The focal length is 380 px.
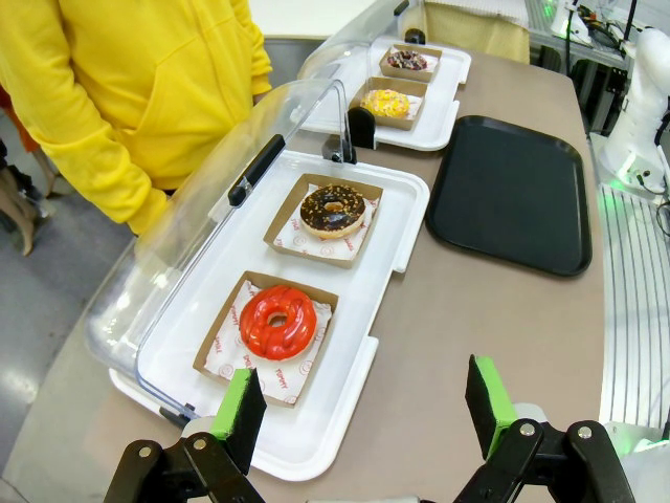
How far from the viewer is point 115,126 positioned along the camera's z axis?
0.509 meters

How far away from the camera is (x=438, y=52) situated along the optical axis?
82.2 cm

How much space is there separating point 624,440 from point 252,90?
0.936m

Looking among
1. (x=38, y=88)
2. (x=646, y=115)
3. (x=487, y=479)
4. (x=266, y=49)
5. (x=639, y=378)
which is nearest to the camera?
(x=487, y=479)

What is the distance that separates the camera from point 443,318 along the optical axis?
18.03 inches

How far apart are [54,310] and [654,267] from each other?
2.489m

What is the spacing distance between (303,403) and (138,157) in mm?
495

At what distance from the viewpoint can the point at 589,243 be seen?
500 mm

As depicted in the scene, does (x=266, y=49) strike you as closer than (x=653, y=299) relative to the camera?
No

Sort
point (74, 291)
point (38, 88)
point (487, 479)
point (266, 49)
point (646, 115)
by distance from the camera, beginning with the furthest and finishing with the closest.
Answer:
point (74, 291)
point (266, 49)
point (646, 115)
point (38, 88)
point (487, 479)

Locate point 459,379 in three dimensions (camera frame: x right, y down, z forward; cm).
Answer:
(13.4, 12.6, 41.1)

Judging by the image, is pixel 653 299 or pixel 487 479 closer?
pixel 487 479

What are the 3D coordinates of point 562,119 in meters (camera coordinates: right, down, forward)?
(0.492, -0.338, 0.701)

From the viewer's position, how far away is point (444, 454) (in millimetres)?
364

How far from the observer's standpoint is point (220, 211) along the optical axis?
0.333m

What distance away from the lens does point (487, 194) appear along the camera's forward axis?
0.569 m

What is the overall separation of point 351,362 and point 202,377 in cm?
18.2

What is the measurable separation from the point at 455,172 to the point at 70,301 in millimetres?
2007

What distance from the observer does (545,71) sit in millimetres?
840

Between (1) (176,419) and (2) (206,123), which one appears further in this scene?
(2) (206,123)

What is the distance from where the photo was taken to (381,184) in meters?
0.575

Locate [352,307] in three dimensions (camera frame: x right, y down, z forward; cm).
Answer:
(1.2, 4.5, 46.8)

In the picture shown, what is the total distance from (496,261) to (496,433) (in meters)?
0.442
